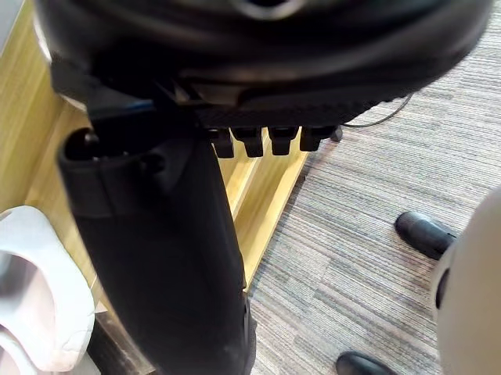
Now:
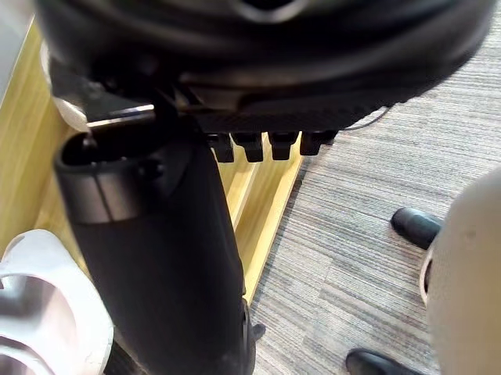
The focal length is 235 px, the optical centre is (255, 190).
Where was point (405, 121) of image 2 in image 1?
[418, 122]
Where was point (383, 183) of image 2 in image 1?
[390, 185]
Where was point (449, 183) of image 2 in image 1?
[458, 189]
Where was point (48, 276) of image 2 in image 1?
[31, 256]
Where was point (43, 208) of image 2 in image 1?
[33, 185]
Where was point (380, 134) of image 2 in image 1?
[390, 134]
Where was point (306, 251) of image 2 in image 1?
[304, 249]
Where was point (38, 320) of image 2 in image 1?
[18, 301]
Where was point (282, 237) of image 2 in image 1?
[280, 233]
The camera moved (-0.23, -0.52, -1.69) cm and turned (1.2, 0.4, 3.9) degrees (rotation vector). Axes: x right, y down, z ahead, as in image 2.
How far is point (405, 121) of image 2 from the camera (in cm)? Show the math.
Match in image 1: (418, 122)
Lens distortion: small
With the camera's turn undone = (418, 122) rotated by (-1.2, -0.4, -3.9) degrees = (410, 117)
Disparity in x = 410 − 405 = 5 px, too small to triangulate
Depth ≈ 55.0 cm
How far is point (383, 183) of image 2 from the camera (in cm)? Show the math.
Match in image 1: (390, 185)
Lens distortion: small
With the camera's turn undone = (390, 185) rotated by (-1.2, -0.4, -3.9) degrees = (387, 181)
Disparity in x = 387 − 383 = 4 px, too small to triangulate
Depth ≈ 54.8 cm
